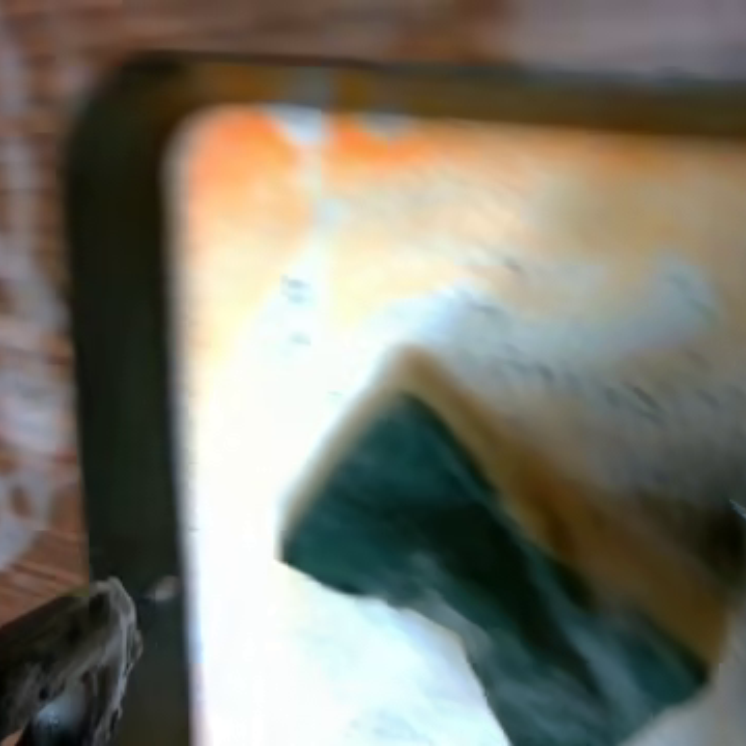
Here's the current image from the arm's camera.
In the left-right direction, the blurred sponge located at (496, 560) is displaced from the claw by 1 centimetre right.
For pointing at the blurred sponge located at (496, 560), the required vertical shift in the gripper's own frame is down.
